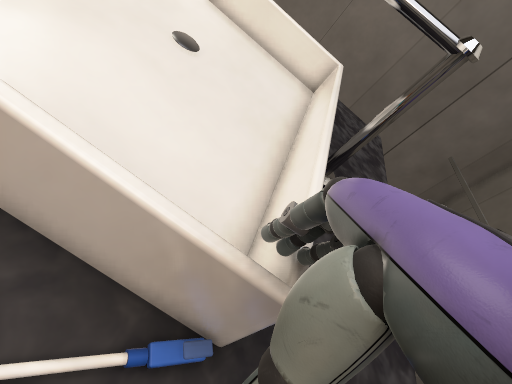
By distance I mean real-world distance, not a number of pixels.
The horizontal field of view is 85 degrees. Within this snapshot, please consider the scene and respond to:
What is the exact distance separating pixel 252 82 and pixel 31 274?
19.71 inches

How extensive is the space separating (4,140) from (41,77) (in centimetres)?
16.9

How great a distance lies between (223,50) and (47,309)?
0.553 meters

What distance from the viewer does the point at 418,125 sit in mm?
1538

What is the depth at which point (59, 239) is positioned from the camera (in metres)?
0.220

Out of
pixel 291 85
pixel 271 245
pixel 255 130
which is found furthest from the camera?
pixel 291 85

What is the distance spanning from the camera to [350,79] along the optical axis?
1.501 meters

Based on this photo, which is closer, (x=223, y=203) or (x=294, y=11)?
(x=223, y=203)

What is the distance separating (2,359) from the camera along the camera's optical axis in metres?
0.176

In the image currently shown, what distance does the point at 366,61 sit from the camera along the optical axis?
1.432 metres

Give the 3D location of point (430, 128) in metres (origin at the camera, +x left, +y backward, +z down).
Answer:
(-0.950, -1.529, -0.346)

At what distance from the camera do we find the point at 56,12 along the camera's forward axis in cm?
36.2

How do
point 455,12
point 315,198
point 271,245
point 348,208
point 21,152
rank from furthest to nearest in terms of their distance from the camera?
point 455,12
point 271,245
point 21,152
point 315,198
point 348,208

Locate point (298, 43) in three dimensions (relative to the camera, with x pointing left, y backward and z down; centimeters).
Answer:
(-10.9, -71.8, -37.9)

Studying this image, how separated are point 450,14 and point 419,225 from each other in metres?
1.627

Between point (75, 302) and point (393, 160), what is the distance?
1.785 m

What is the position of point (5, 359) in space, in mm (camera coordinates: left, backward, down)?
(157, -176, 105)

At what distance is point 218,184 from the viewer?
35.3 centimetres

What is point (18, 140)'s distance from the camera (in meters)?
0.164

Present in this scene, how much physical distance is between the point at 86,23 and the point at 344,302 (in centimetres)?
47.8

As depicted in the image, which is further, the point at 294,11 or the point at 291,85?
the point at 294,11

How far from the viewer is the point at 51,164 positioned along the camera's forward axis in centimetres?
16.8
